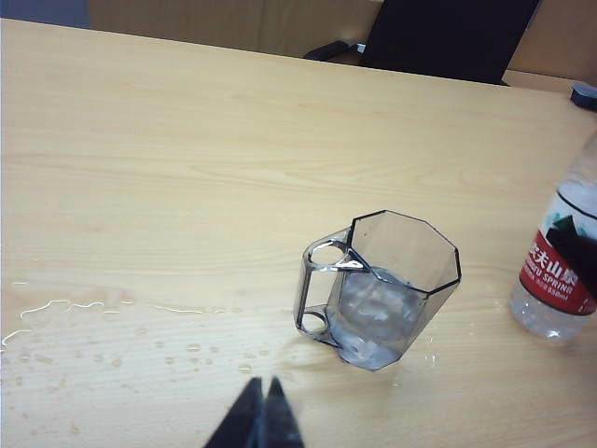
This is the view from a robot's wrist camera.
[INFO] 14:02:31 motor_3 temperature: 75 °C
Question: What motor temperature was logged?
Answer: 75 °C

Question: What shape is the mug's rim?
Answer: The rim is a polygon with straight sides, roughly an octagon.

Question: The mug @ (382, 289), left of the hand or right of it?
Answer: Right

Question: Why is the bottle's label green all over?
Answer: It isn't green all over; the label is largely red and white.

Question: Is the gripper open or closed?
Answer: The dark tips at the bottom edge are close together, so it looks closed or nearly closed.

